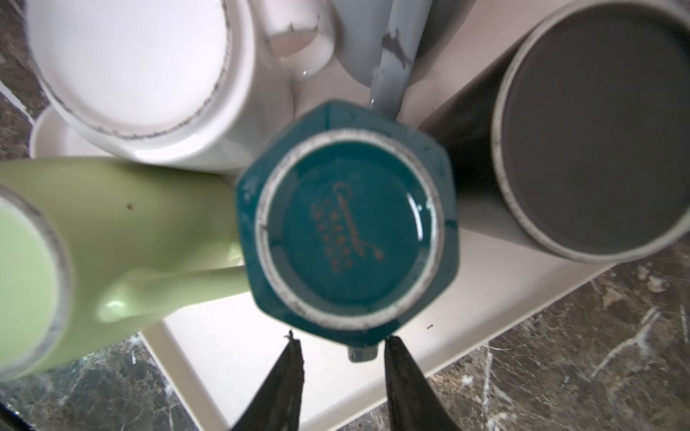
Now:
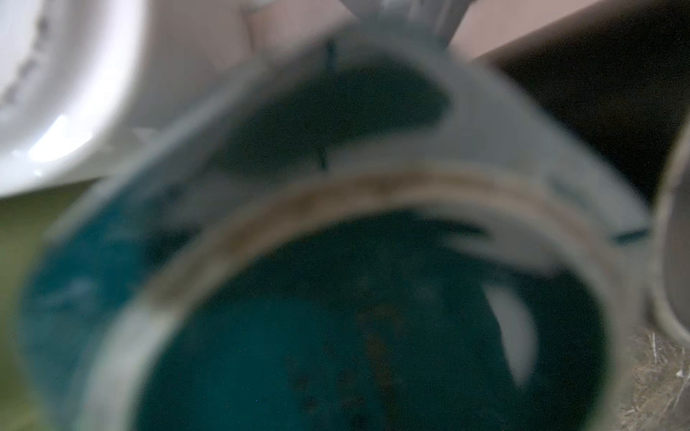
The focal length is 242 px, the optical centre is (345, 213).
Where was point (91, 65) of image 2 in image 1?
[226, 102]
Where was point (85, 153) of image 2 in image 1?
[213, 142]
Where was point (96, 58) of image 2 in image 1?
[228, 99]
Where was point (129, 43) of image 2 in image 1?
[241, 94]
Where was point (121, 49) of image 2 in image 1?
[238, 96]
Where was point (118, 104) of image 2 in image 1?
[232, 119]
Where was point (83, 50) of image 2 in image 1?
[225, 96]
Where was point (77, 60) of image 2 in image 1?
[222, 100]
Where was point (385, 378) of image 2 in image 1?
on the gripper
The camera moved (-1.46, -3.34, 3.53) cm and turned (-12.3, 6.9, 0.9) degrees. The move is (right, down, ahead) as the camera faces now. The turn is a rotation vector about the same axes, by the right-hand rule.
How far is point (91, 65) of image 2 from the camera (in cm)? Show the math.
Same point in image 1: (226, 102)
Lens distortion: small, but non-square pixels can throw off triangulation
Depth by eye ≈ 3.8 cm
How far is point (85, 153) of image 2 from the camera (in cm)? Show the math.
Same point in image 1: (213, 142)
Lens distortion: small
Corrected for the turn = (213, 142) rotated by (12.3, -6.9, -0.9) degrees = (155, 74)
Disparity in y = 74 − 153 = -79 px
Pixels from centre = 74 − 213 = -139 px
Depth = (focal length × move down − pixels from centre × move ahead) ÷ disparity = (242 × (-3.34) − (-139) × 3.53) ÷ (-79) = (-808.28 − (-490.67)) ÷ (-79) = -317.61 ÷ (-79) = 4.0 cm
